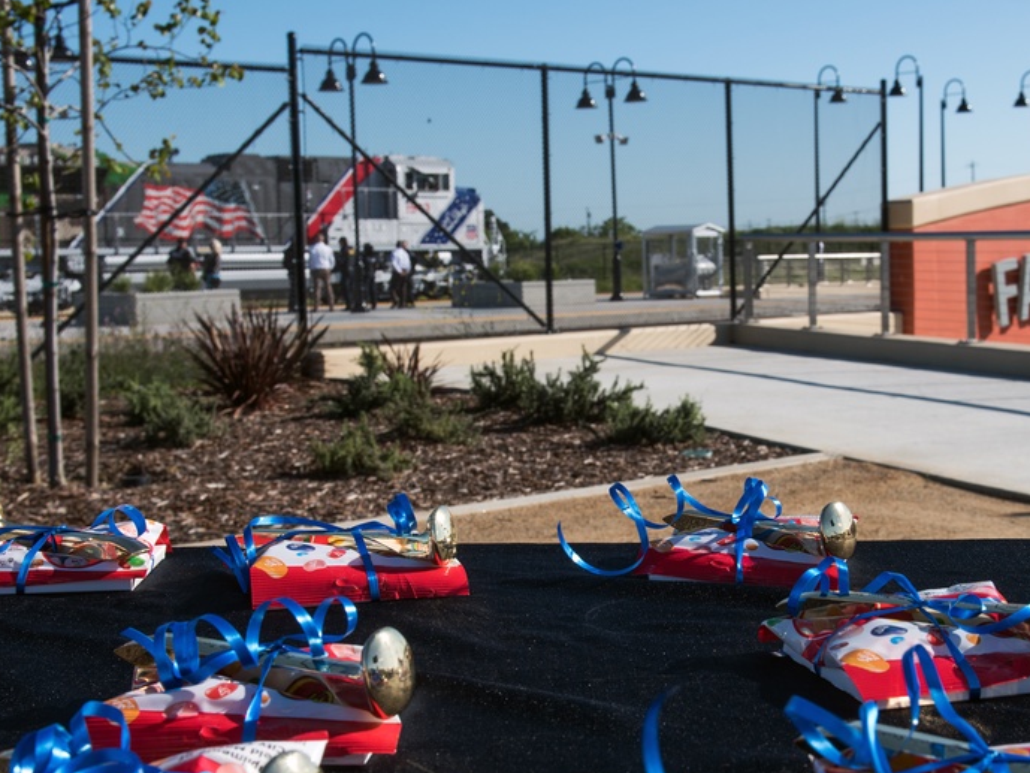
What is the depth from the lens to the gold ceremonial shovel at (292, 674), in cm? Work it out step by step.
Edge pixels: (116, 655), (413, 655)
Actual span across the view ≈ 37.9 cm
Apparent span = 413 - 116 = 297 px
Focal length ≈ 1430 px
Depth = focal length * actual span / apparent span = 1430 * 37.9 / 297 = 182.5 cm
